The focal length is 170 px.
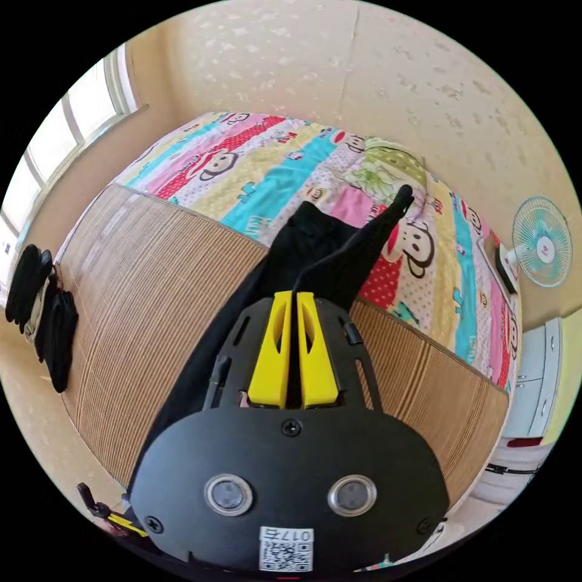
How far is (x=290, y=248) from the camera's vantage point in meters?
0.329

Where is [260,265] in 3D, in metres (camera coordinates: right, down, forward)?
(-0.060, -0.062, 0.318)

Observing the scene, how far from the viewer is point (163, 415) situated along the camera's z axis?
0.222m

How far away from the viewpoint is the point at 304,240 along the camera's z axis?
1.094 ft

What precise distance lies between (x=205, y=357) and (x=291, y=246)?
0.858 feet

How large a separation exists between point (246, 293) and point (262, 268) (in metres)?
0.057

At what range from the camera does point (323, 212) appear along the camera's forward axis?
0.373 m

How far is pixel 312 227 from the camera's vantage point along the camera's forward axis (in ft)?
1.133

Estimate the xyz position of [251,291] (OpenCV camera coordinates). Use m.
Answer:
(-0.071, -0.011, 0.300)

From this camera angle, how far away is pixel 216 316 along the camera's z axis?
0.942 feet

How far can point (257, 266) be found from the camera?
31.7 centimetres

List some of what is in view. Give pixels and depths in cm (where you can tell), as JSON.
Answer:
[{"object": "fan", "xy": [541, 242]}, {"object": "window", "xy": [66, 133]}, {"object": "bamboo mat", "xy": [133, 303]}, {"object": "pants", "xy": [315, 249], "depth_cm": 32.7}, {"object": "cartoon quilt", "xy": [267, 163]}]

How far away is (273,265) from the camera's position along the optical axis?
1.047ft
